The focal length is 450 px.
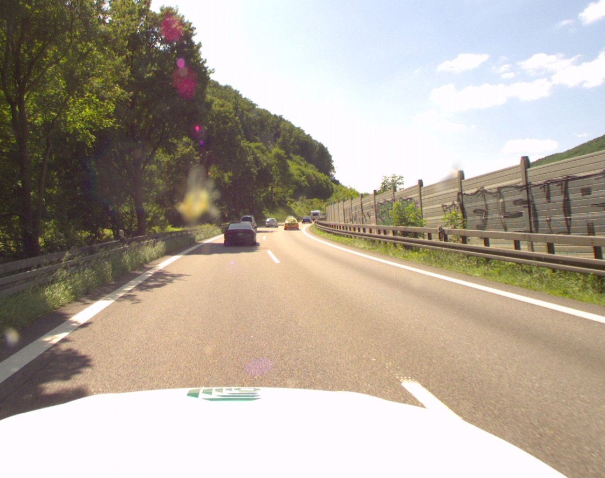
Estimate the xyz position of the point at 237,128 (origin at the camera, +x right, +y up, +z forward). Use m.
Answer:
(-8.49, 13.69, 55.42)

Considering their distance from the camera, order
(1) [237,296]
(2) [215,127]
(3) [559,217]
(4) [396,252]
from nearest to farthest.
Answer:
(1) [237,296], (3) [559,217], (4) [396,252], (2) [215,127]

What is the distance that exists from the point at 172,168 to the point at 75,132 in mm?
28837

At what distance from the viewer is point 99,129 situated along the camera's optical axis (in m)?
22.4

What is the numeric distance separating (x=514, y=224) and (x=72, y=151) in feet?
69.8

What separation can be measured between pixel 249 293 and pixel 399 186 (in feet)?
59.5

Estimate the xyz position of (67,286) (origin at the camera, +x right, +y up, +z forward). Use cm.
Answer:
(-465, -94, 823)

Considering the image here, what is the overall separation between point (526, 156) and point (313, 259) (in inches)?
302

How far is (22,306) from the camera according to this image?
6.02 metres

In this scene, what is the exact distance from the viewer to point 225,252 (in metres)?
20.9

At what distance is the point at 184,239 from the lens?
1016 inches

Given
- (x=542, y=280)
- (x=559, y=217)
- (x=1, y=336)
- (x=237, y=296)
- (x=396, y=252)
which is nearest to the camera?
(x=1, y=336)

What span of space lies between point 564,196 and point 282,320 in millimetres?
10037

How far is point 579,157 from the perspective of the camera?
13.0m

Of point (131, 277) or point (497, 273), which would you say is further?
point (497, 273)

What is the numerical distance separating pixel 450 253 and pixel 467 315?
810 cm

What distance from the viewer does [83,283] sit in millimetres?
8932

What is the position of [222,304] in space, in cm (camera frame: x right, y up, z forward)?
(-150, -116, 804)

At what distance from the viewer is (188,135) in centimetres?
3206

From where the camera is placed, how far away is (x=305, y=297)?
894cm

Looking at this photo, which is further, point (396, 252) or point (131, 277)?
point (396, 252)

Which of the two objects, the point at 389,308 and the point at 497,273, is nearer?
the point at 389,308

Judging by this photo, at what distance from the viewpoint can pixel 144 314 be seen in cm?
703
